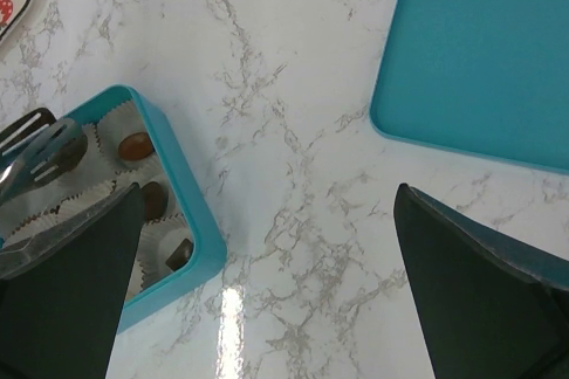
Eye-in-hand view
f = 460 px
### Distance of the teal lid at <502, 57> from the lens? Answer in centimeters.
Maybe 38.4 cm.

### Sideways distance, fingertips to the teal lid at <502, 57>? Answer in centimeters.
Looks like 19.9 cm to the right.

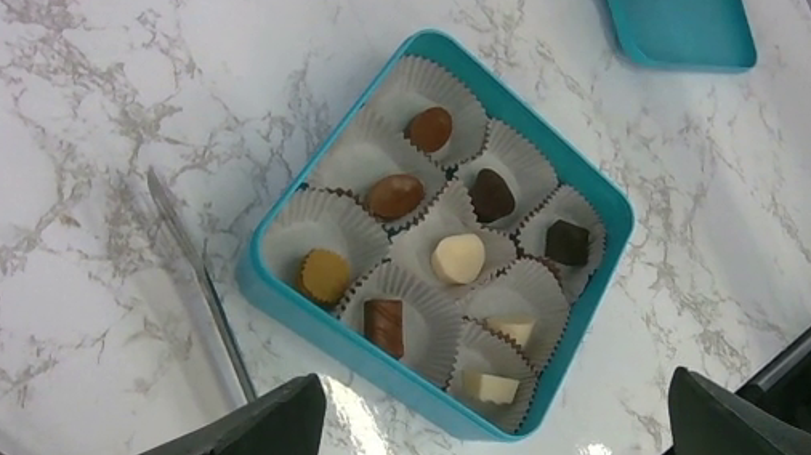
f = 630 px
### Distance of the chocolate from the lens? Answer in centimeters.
Maybe 38.9 cm.

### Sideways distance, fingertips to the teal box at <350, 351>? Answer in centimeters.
Looks like 7.7 cm to the left.

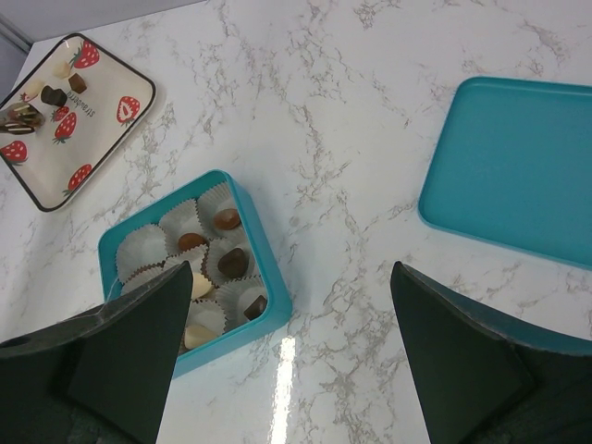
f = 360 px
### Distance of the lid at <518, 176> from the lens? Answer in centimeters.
Maybe 35.7 cm.

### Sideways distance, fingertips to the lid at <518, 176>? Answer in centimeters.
Looks like 22.7 cm to the right.

